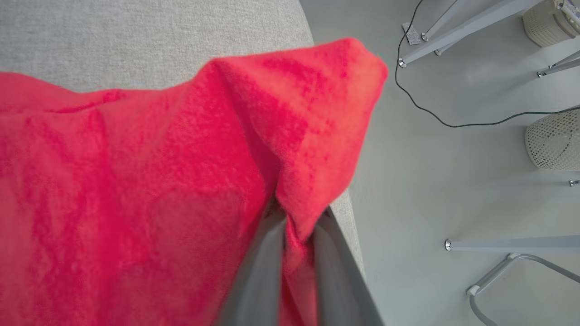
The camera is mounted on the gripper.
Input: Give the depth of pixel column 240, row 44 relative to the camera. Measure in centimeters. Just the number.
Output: 20.4
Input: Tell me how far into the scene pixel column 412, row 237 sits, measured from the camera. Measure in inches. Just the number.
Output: 31.9
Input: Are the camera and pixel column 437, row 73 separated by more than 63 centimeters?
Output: Yes.
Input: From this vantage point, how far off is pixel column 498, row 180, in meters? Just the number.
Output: 1.002
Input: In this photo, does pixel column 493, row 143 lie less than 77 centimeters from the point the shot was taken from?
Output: No.
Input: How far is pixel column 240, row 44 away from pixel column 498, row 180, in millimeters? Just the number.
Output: 1311
